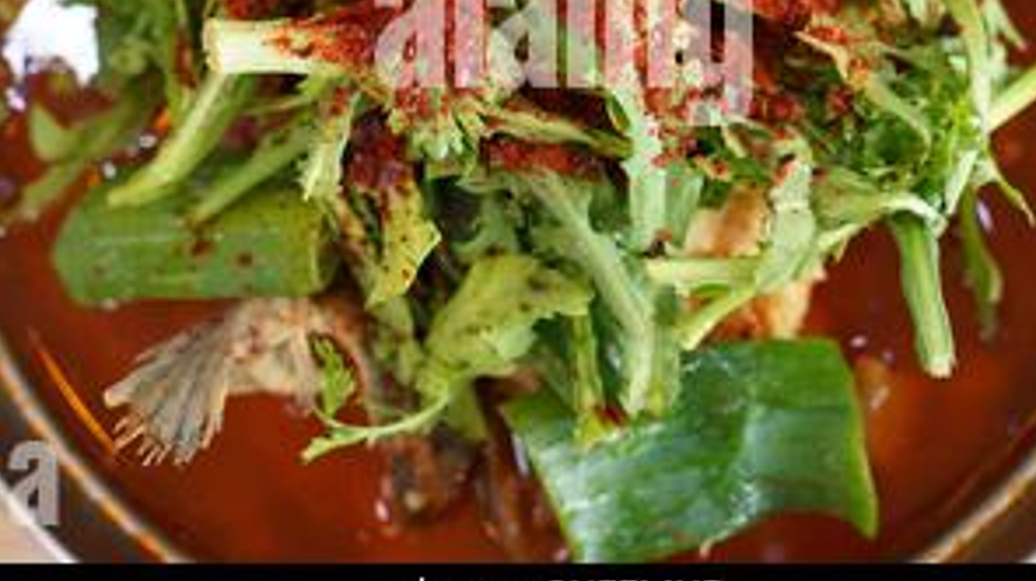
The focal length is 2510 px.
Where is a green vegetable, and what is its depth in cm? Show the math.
Pixel: (708, 456)
Endpoints: (547, 491), (859, 421)
Size in the image = sqrt((859 - 547)^2 + (491 - 421)^2) = 320 px
Physical size ≈ 6.3 cm
Depth = focal length * physical size / size in the image = 2510 * 6.3 / 320 = 49.4 cm
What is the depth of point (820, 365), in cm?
49.6
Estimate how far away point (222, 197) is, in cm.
48.2
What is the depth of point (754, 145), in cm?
45.8
